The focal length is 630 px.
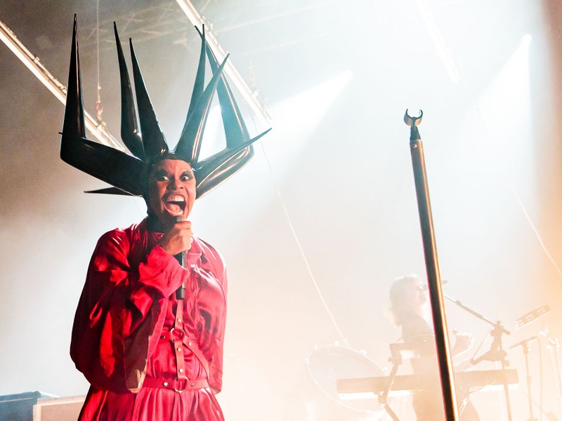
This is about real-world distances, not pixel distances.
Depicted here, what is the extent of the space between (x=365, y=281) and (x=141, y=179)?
569cm

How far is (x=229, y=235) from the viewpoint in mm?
7645

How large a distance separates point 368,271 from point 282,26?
9.93 feet

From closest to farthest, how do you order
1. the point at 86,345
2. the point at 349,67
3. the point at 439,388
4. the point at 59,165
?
the point at 86,345 → the point at 439,388 → the point at 59,165 → the point at 349,67

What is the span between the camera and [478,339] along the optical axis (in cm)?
713

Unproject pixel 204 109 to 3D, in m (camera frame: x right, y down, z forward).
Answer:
(-0.27, -0.35, 2.20)

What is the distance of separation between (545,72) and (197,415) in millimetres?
5782

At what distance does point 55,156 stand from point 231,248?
2.38 m

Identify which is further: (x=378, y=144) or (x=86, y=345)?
(x=378, y=144)

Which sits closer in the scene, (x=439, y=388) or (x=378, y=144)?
(x=439, y=388)

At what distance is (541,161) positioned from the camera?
6.68 m

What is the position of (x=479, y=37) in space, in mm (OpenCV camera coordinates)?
(2163, -1888, 6895)

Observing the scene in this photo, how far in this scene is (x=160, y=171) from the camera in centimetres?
209

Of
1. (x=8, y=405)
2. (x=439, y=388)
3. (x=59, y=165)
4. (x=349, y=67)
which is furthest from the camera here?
(x=349, y=67)

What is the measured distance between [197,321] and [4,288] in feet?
14.9

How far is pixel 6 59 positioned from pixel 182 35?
1858 millimetres

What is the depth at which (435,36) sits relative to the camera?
567 cm

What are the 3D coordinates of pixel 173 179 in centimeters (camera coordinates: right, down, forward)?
(-36, -10, 209)

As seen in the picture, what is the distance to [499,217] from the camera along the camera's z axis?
7.02 m

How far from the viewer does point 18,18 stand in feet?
19.6

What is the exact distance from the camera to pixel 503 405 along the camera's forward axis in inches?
252

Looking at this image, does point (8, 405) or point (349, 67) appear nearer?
point (8, 405)

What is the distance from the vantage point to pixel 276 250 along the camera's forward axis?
7683mm
